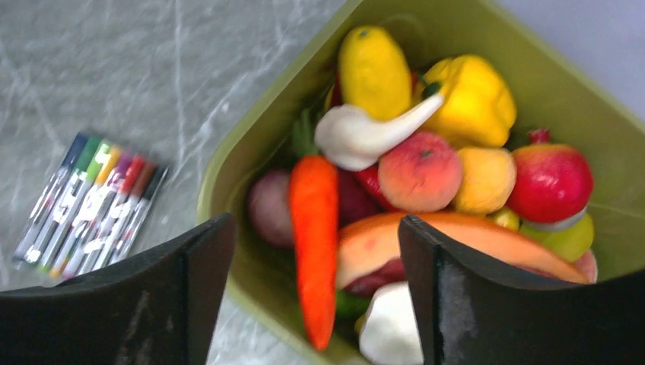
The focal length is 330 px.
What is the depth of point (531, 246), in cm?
27.0
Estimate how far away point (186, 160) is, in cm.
36.5
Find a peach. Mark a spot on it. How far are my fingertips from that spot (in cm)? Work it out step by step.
Where the fingertips would meet: at (315, 222), depth ≈ 14.9 cm
Peach: at (420, 166), depth ≈ 24.4 cm
Forward = object depth - fingertip depth = 24.4 - 14.9 = 9.5 cm
Right of the fingertips ≈ 7.4 cm
Down from the fingertips ≈ -2.9 cm
Straight-line distance = √(forward² + right² + down²) = √(9.5² + 7.4² + (-2.9)²) = 12.4 cm
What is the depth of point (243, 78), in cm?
38.3
